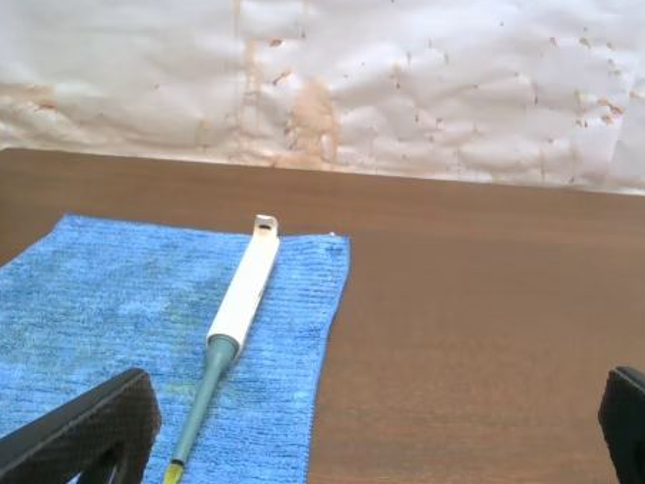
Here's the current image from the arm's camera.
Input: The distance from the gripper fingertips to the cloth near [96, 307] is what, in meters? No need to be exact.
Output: 0.34 meters
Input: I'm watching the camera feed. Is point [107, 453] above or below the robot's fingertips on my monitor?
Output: below
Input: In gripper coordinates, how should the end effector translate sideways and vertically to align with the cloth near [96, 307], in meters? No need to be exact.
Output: 0.23 meters left and 0.14 meters down
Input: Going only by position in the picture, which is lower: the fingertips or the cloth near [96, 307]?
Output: the fingertips
